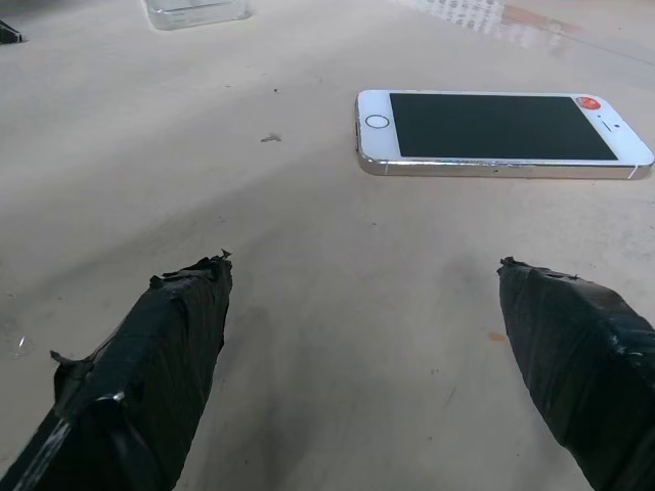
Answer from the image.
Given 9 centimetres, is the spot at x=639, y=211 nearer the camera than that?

no

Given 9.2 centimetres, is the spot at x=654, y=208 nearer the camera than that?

no

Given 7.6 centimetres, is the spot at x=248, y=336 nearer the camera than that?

no

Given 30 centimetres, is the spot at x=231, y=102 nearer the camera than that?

yes

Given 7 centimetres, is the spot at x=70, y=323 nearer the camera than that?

no

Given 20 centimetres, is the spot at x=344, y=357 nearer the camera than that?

yes

